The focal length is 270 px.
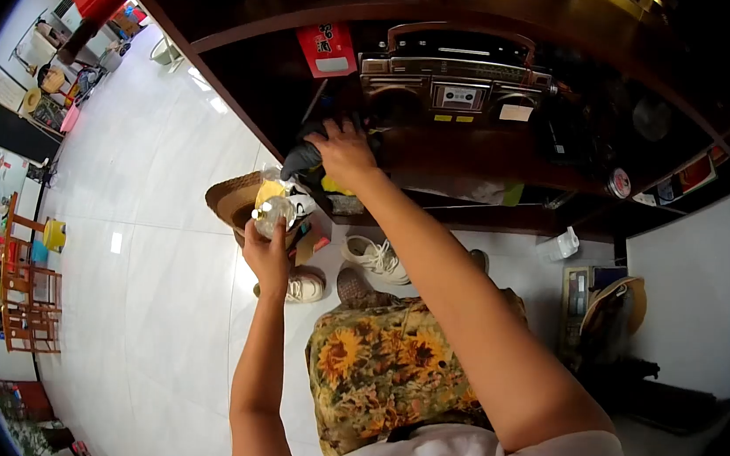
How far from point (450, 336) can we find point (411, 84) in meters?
0.36

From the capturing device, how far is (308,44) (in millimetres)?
446

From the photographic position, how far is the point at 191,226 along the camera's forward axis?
1075mm

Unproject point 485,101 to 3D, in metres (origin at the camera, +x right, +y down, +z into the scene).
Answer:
(0.205, -0.214, 0.386)

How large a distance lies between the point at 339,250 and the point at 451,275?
70.0 centimetres

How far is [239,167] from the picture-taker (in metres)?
1.11

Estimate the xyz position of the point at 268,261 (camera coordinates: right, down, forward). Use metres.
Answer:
(-0.152, 0.054, 0.405)

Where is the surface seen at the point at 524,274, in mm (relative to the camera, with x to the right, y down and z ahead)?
(582, 172, 851)

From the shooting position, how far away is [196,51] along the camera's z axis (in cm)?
20.3

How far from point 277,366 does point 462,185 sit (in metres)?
0.58

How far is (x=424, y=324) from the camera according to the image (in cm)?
38.7

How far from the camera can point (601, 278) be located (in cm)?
69.3

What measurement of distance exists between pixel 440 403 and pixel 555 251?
0.66 m

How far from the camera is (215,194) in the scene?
2.318ft

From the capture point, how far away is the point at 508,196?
0.66m

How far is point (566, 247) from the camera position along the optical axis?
671 millimetres

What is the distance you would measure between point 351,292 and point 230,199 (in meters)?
0.48

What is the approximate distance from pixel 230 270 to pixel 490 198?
99.5 cm
